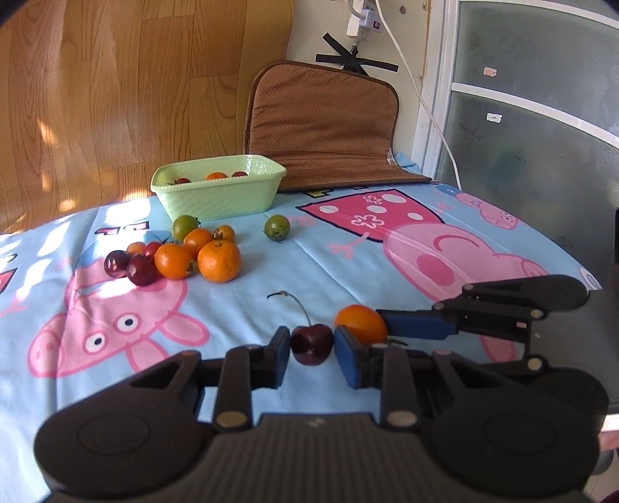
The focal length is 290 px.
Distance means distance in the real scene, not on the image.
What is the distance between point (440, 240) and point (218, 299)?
0.26 m

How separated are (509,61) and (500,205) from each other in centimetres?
36.5

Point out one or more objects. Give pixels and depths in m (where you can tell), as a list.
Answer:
- pale green basket (219, 187): 0.308 m
- brown cushion (321, 124): 0.546 m
- green tomato (277, 226): 0.288 m
- white cable (416, 90)
- dark red cherry (312, 343): 0.139 m
- blue Peppa Pig cloth (426, 248): 0.311 m

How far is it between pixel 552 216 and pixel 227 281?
0.66m

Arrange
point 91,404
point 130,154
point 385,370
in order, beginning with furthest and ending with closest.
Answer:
point 130,154 → point 385,370 → point 91,404

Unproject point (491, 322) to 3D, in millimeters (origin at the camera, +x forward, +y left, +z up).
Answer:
(141, -100, -33)

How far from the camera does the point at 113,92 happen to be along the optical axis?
1.035ft

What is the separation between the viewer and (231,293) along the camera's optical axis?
22.3 centimetres

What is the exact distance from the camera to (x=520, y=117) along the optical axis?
46.0 centimetres

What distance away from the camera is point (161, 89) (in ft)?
1.18

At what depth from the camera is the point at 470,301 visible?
0.507 ft

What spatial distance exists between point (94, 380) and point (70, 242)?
232mm

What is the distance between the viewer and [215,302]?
8.37 inches

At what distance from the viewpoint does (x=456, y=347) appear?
191 millimetres

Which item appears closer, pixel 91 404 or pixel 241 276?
pixel 91 404

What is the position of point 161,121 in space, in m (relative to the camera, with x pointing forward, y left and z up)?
(0.400, 0.268, 0.249)

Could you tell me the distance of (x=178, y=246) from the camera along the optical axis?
0.753 ft

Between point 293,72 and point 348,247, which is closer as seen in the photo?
point 348,247
